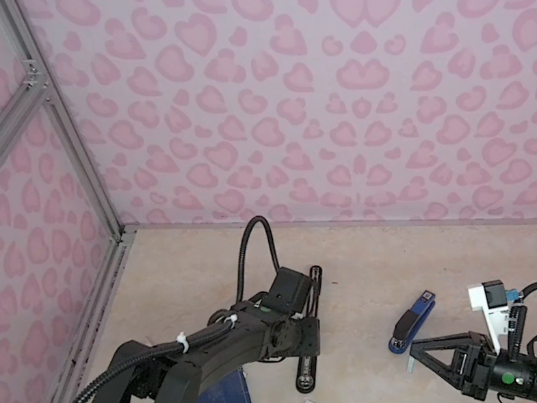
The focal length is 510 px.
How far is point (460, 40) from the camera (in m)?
0.94
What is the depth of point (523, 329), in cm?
63.4
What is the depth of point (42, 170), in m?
0.98
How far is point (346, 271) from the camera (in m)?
1.16
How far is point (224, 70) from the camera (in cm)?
96.6
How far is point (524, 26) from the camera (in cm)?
91.9
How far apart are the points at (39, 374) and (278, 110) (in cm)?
68.8
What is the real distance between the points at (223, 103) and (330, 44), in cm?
24.3
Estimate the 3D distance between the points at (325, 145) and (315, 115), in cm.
7.7
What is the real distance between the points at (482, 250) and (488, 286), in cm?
56.1
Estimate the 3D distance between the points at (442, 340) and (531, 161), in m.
0.65
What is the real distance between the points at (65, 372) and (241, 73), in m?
0.69
